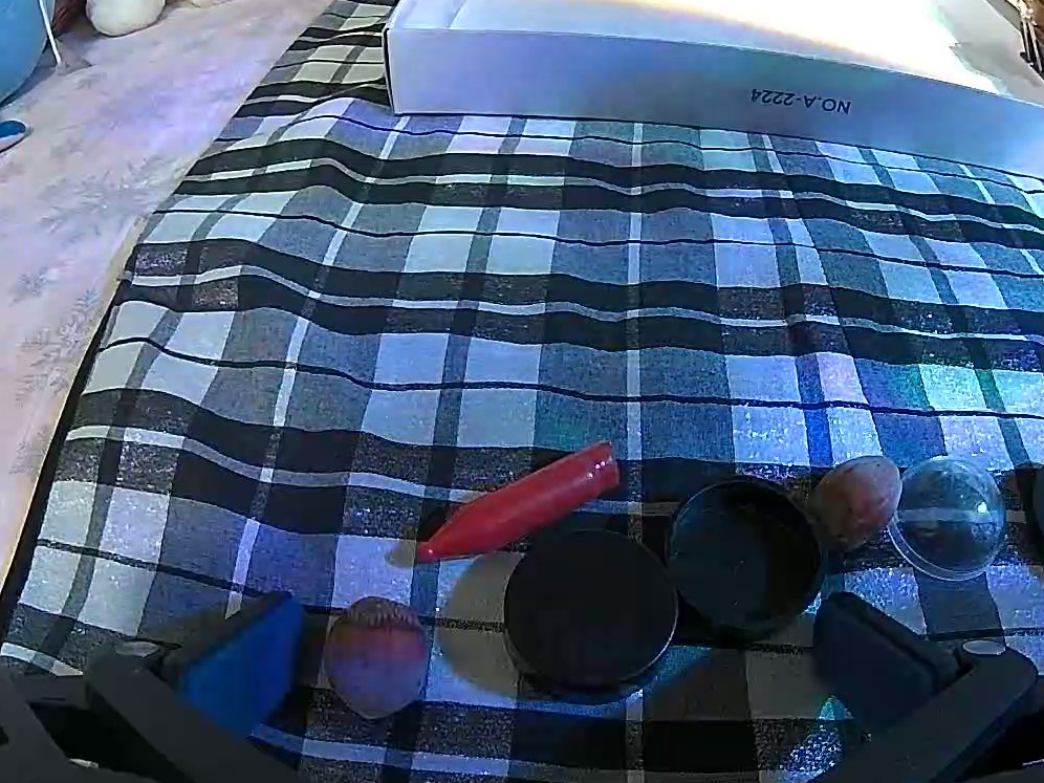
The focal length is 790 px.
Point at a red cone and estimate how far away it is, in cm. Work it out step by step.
Position in the image: (523, 501)
Edges: (417, 557), (616, 463)
Size in pixels = sqrt((616 - 417)^2 + (557 - 463)^2) = 220 px
Physical size ≈ 4.6 cm
Distance from the camera = focal length * physical size / size in pixels = 790 * 4.6 / 220 = 16.5 cm
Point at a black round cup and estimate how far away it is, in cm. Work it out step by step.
Position in the image: (745, 559)
Edges: (687, 499), (797, 614)
Size in pixels = sqrt((797 - 687)^2 + (614 - 499)^2) = 159 px
Physical size ≈ 3.2 cm
Distance from the camera = focal length * physical size / size in pixels = 790 * 3.2 / 159 = 15.9 cm
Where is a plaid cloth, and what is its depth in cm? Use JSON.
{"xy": [633, 300], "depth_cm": 21.2}
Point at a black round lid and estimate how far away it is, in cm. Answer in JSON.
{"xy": [591, 609], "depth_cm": 14.4}
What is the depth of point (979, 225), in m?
0.239
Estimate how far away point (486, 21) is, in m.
0.337
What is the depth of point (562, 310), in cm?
20.8
